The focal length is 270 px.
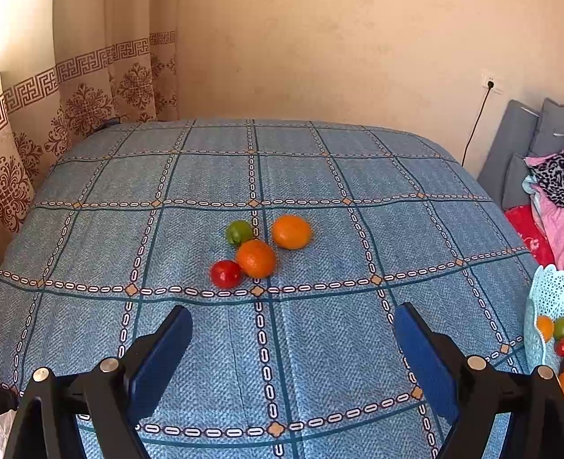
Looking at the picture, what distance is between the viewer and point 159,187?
0.35 m

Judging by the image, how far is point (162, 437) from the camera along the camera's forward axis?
5.78 inches

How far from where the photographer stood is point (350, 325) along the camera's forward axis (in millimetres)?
238

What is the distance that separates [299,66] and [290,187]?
867 mm

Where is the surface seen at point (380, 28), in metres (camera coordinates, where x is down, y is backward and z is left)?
(-0.835, -0.860, -0.399)

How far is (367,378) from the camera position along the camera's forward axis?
0.20 m

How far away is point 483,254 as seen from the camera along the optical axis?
0.31 meters

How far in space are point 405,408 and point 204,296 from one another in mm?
209

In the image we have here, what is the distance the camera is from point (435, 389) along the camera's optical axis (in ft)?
0.22

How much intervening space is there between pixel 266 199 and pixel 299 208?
44 mm

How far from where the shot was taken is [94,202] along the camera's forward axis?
0.31 m

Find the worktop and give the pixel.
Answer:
(340, 169)

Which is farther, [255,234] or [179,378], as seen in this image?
[255,234]

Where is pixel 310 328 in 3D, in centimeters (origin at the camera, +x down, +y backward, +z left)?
(8.9, -23.5, -2.5)

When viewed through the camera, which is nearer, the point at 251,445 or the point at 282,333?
the point at 251,445

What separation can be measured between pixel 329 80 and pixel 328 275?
102.5 centimetres

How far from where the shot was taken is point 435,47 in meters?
0.89
